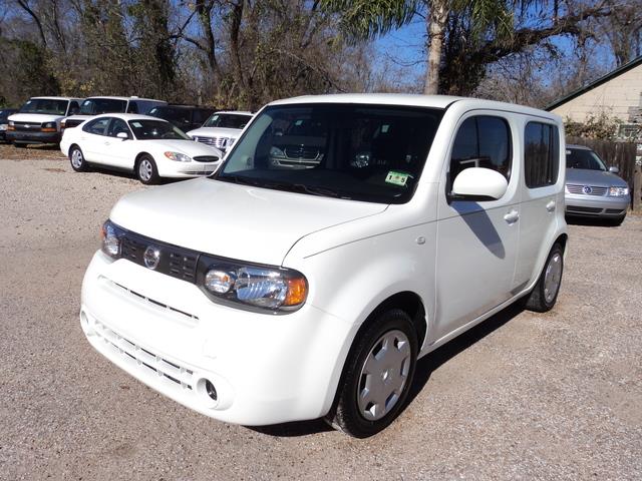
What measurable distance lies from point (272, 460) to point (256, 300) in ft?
3.09

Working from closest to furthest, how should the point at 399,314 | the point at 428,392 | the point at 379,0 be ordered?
1. the point at 399,314
2. the point at 428,392
3. the point at 379,0

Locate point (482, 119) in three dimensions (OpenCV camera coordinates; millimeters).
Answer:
(1093, -820, 3859)

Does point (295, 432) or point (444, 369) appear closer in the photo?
point (295, 432)

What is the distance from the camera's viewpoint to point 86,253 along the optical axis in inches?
267

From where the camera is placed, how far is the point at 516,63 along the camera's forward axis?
15031 mm

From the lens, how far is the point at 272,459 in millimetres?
2961

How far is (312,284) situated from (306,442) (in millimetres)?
1062

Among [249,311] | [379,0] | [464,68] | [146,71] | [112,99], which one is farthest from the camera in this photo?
[146,71]

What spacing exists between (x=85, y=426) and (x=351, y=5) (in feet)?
36.4

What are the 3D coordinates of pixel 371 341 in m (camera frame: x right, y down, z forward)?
(0.26, 0.52, 2.92)

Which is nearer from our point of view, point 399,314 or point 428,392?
point 399,314

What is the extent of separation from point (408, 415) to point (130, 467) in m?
1.63

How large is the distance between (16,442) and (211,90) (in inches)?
1135

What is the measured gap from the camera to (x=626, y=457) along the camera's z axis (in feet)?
10.4

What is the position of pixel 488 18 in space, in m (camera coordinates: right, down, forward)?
(3.41, -4.53, 11.59)

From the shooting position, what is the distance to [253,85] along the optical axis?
25.7m

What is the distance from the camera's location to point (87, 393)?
3484 millimetres

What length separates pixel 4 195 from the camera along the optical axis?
10.2m

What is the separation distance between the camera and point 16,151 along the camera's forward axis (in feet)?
60.3

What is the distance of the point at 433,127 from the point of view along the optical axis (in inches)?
136

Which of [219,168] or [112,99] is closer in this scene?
[219,168]

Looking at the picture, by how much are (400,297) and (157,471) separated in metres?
1.52
